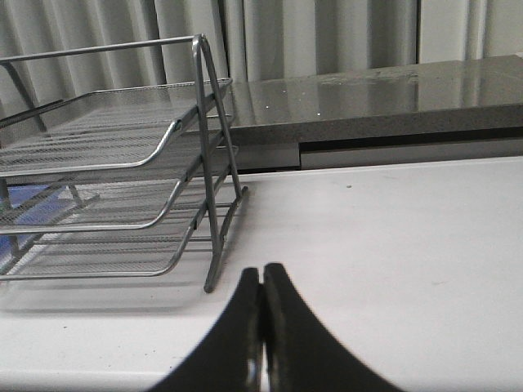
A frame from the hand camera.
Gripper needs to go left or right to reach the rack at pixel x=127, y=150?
Left

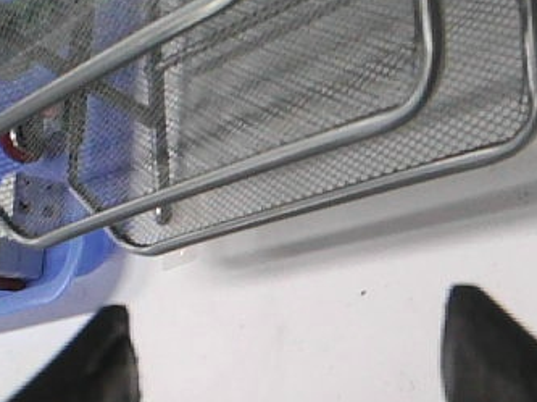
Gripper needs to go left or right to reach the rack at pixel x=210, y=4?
Left

